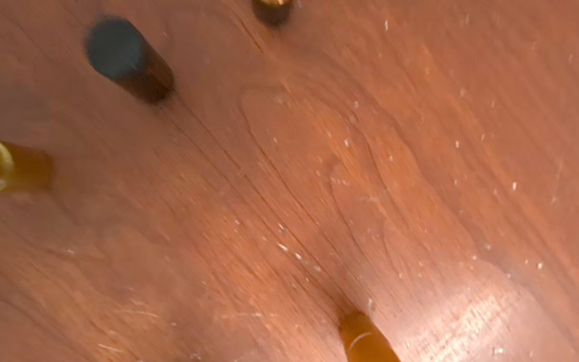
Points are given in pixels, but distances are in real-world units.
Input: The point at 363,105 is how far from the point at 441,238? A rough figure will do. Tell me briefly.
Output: Approximately 7 cm.
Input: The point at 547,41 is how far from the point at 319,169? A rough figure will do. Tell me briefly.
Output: Approximately 13 cm.
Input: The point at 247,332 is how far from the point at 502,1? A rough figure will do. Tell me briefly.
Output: Approximately 20 cm.
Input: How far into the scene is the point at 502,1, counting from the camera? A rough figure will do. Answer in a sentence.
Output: The point at 502,1 sits about 23 cm away.
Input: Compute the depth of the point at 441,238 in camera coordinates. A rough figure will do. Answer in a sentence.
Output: It's 22 cm away.
